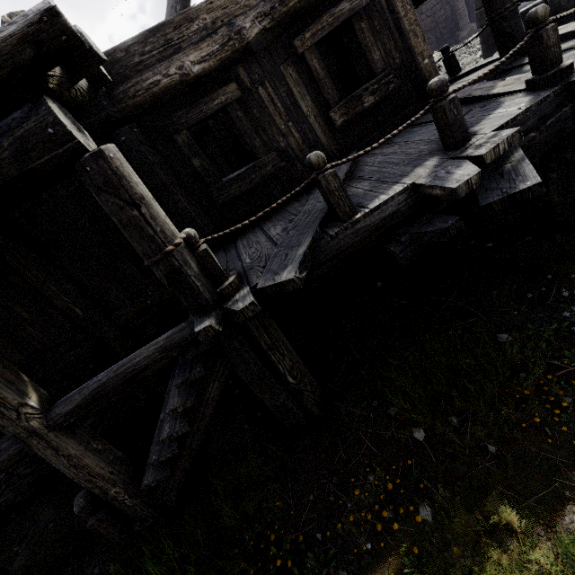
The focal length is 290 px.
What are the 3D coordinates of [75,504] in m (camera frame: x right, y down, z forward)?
(-2.66, 2.71, 3.59)

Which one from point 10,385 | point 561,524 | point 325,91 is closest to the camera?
point 561,524

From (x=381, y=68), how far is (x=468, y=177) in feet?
11.2

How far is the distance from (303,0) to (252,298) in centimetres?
460

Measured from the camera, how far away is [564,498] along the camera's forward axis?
2164 mm

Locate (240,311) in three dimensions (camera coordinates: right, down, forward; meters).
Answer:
(-0.46, 0.23, 2.77)

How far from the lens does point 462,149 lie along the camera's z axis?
3.16 meters

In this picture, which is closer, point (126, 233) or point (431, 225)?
point (126, 233)

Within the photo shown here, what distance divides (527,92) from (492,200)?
6.45ft

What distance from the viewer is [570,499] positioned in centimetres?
215

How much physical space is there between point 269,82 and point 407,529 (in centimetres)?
593

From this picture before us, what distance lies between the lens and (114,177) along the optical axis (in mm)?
2576

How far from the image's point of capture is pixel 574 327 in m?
2.97

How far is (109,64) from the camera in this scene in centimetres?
404

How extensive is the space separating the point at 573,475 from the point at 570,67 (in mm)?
4172

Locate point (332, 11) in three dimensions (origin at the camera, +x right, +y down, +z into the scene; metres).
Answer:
(0.68, -4.16, 4.33)

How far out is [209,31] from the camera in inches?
164

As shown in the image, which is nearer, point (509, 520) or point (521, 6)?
point (509, 520)

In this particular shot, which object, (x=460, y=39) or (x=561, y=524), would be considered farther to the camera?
(x=460, y=39)

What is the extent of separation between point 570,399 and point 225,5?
625cm

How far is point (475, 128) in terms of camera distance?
11.4 ft

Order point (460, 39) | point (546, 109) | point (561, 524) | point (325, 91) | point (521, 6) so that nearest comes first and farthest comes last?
point (561, 524)
point (546, 109)
point (325, 91)
point (521, 6)
point (460, 39)

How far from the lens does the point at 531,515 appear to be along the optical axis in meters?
2.24
